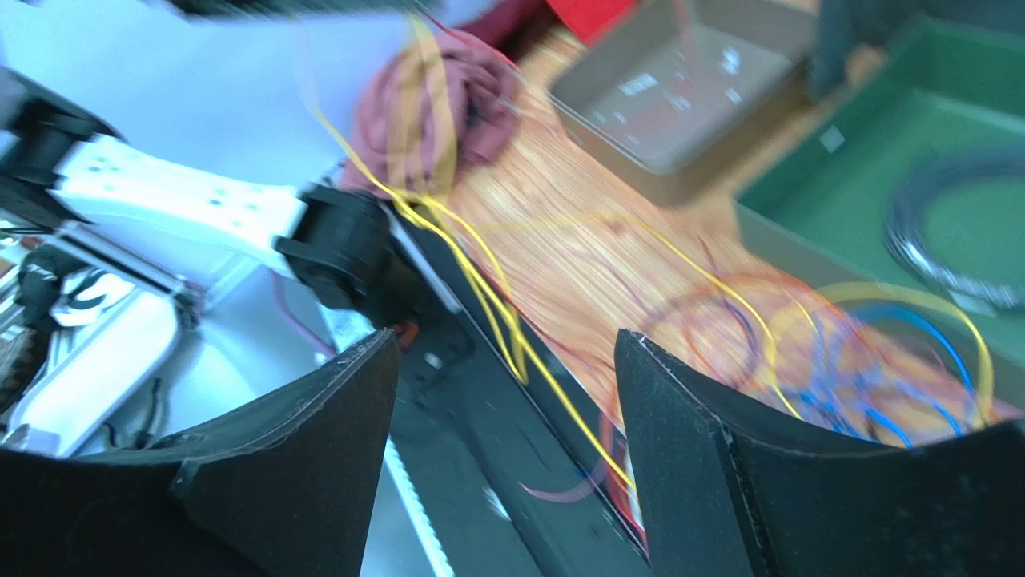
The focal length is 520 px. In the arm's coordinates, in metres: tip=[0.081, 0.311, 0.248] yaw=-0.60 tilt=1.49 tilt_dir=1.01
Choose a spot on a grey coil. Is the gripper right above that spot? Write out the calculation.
Grey coil: at (977, 165)
Going straight down, the gripper lands at: (670, 506)
Gap right in the picture ≈ 0.240 m
Gap up in the picture ≈ 0.192 m
Picture right, in the arm's axes = (cos(yaw), sin(yaw)) = (cos(-0.60), sin(-0.60)) = (0.825, -0.565)
Picture up, in the arm's axes = (-sin(yaw), cos(yaw)) = (0.565, 0.825)
Move = gap right × picture right + gap up × picture up = 0.240 × (0.825, -0.565) + 0.192 × (0.565, 0.825) = (0.306, 0.023) m
Goal = tip + move = (0.081, 0.311) + (0.306, 0.023) = (0.387, 0.334) m
Length of the move = √(0.306² + 0.023²) = 0.307 m
Lined up (within 0.02 m)? 0.307 ≥ 0.02, so no
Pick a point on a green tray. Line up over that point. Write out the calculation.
Green tray: at (938, 106)
Going straight down, the gripper lands at: (670, 506)
Gap right in the picture ≈ 0.244 m
Gap up in the picture ≈ 0.256 m
Picture right, in the arm's axes = (cos(yaw), sin(yaw)) = (cos(-0.60), sin(-0.60)) = (0.825, -0.565)
Picture up, in the arm's axes = (-sin(yaw), cos(yaw)) = (0.565, 0.825)
Move = gap right × picture right + gap up × picture up = 0.244 × (0.825, -0.565) + 0.256 × (0.565, 0.825) = (0.346, 0.073) m
Goal = tip + move = (0.081, 0.311) + (0.346, 0.073) = (0.427, 0.384) m
Length of the move = √(0.346² + 0.073²) = 0.354 m
Lined up before moving (within 0.02 m)? 0.354 ≥ 0.02, so no
